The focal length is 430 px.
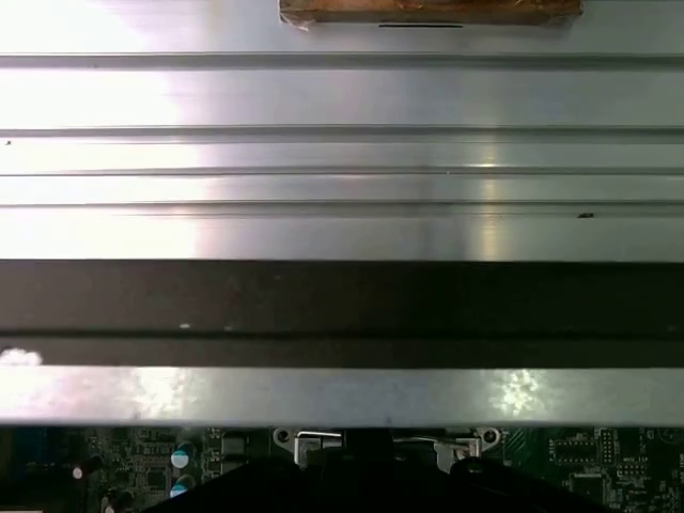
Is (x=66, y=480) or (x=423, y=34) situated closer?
(x=66, y=480)

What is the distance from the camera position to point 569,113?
0.224 m

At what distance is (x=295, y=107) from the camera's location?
0.224 m

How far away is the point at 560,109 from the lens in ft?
0.736

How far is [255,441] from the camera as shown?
19.2cm

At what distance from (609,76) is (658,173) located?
60mm

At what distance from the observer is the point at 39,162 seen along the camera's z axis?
8.93 inches

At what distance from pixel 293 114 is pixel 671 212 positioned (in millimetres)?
215

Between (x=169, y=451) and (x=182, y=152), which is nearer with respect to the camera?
(x=169, y=451)

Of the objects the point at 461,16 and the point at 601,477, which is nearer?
the point at 601,477

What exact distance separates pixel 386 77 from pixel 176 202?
0.430 ft

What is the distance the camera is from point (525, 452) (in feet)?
0.632

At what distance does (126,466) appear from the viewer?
0.191 m

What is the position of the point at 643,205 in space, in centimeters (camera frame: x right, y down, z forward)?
(16.9, -3.1, 23.3)

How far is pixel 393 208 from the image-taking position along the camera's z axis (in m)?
0.231

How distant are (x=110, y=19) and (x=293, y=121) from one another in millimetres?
111

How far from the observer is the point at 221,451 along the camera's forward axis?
0.190 meters

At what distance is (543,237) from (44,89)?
28.0 cm

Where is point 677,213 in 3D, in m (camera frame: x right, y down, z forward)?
(0.187, -0.026, 0.233)

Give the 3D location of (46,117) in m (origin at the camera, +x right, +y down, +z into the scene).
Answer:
(-0.156, -0.077, 0.224)
